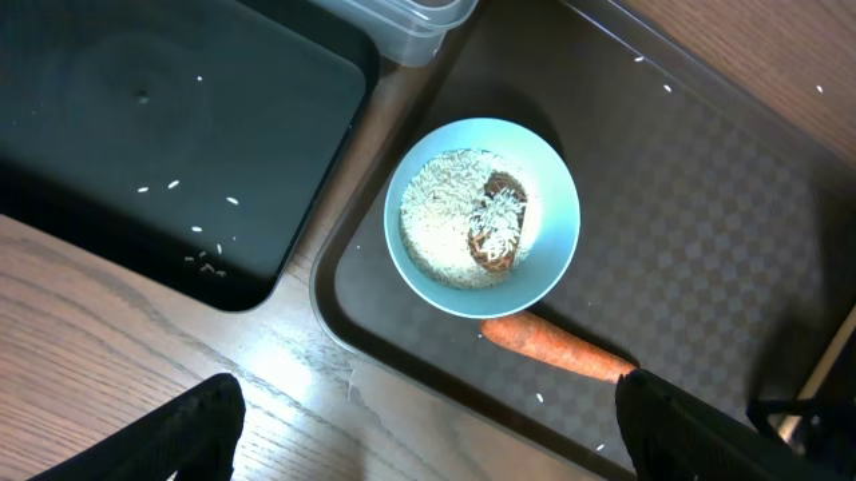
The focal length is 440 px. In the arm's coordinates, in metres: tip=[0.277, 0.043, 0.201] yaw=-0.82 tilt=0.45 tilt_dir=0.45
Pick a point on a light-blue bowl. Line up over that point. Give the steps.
Light-blue bowl: at (498, 135)
Spot straight below the gripper: (386, 282)
Error right in the image ≈ 0.070 m
Error up in the image ≈ 0.097 m
Image right, in the arm's axes = (cos(yaw), sin(yaw)) = (cos(-0.82), sin(-0.82)) = (0.682, -0.731)
Image up, in the arm's axes = (-sin(yaw), cos(yaw)) = (0.731, 0.682)
Move = error right × image right + error up × image up = 0.070 × (0.682, -0.731) + 0.097 × (0.731, 0.682) = (0.119, 0.015) m
Goal = tip + move = (0.277, 0.043) + (0.119, 0.015) = (0.396, 0.058) m
Length of the move = √(0.119² + 0.015²) = 0.120 m
Lined up before the move (within 0.02 m)? 0.120 ≥ 0.02, so no
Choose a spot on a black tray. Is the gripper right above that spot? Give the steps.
Black tray: at (705, 286)
Spot straight below the gripper: (386, 282)
Error right in the image ≈ 0.244 m
Error up in the image ≈ -0.006 m
Image right, in the arm's axes = (cos(yaw), sin(yaw)) = (cos(-0.82), sin(-0.82)) = (0.682, -0.731)
Image up, in the arm's axes = (-sin(yaw), cos(yaw)) = (0.731, 0.682)
Move = error right × image right + error up × image up = 0.244 × (0.682, -0.731) + (-0.006) × (0.731, 0.682) = (0.162, -0.182) m
Goal = tip + move = (0.277, 0.043) + (0.162, -0.182) = (0.439, -0.139) m
Length of the move = √(0.162² + (-0.182)²) = 0.244 m
Lined up (within 0.02 m)? 0.244 ≥ 0.02, so no
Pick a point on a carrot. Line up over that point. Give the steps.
Carrot: at (518, 332)
Spot straight below the gripper: (386, 282)
Error right in the image ≈ 0.085 m
Error up in the image ≈ -0.030 m
Image right, in the arm's axes = (cos(yaw), sin(yaw)) = (cos(-0.82), sin(-0.82)) = (0.682, -0.731)
Image up, in the arm's axes = (-sin(yaw), cos(yaw)) = (0.731, 0.682)
Move = error right × image right + error up × image up = 0.085 × (0.682, -0.731) + (-0.030) × (0.731, 0.682) = (0.036, -0.083) m
Goal = tip + move = (0.277, 0.043) + (0.036, -0.083) = (0.313, -0.040) m
Length of the move = √(0.036² + (-0.083)²) = 0.090 m
Lined up before the move (within 0.02 m)? 0.090 ≥ 0.02, so no
